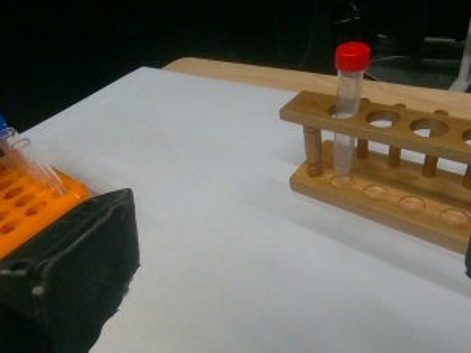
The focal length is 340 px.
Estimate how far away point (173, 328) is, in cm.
23.0
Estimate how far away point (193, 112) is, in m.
0.466
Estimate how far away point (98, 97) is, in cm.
56.7
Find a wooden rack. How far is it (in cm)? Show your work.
Position in the image: (417, 196)
Opposite edges: (427, 238), (446, 113)
Apparent size = √((446 - 427)² + (238 - 113)²) = 126 px
Actual size ≈ 8.9 cm
Depth = focal length × actual size / apparent size = 340 × 8.9 / 126 = 24.0 cm
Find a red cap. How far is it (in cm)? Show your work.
Position in the image: (353, 52)
Opposite edges: (336, 56), (369, 56)
Apparent size = 369 - 336 = 33 px
Actual size ≈ 2.0 cm
Depth = focal length × actual size / apparent size = 340 × 2.0 / 33 = 20.6 cm
